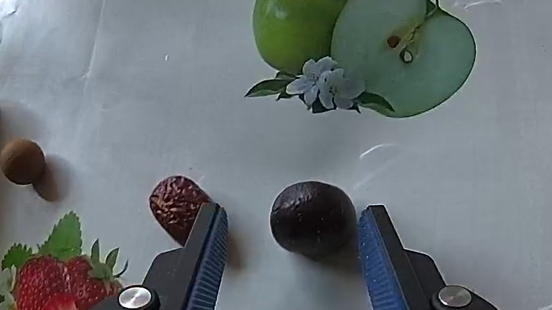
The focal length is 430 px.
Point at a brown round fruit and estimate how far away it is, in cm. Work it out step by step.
Position in the image: (178, 199)
Edges: (162, 227), (191, 180)
Size in pixels = sqrt((191 - 162)^2 + (227 - 180)^2) = 55 px
Real size: about 2.0 cm
Depth = focal length * real size / size in pixels = 430 * 2.0 / 55 = 15.6 cm
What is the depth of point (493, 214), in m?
0.130
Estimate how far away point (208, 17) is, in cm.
18.5
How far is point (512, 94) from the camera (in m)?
0.147
